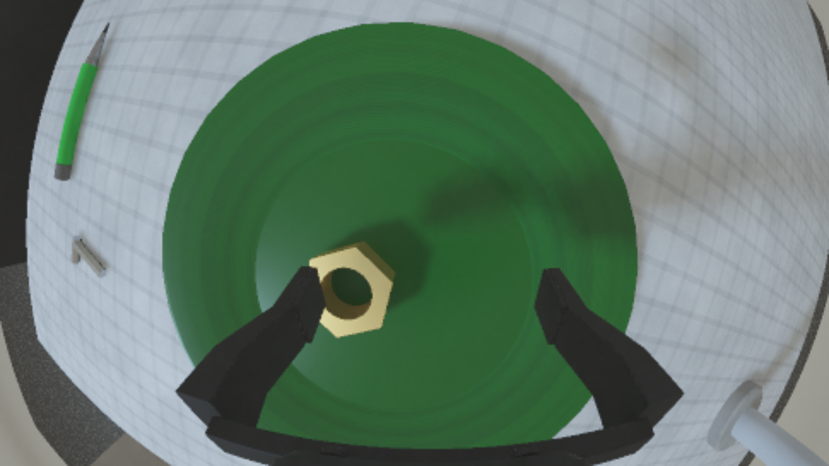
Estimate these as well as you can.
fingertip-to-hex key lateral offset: 0.279 m left
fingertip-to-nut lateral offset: 0.043 m left
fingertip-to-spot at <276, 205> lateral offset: 0.081 m left
